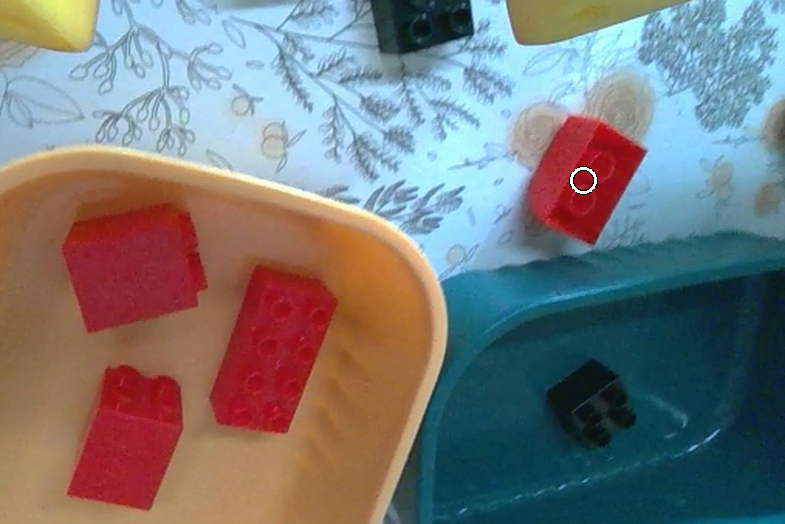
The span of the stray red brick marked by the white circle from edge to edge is 4 cm.
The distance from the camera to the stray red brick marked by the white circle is 26 cm.
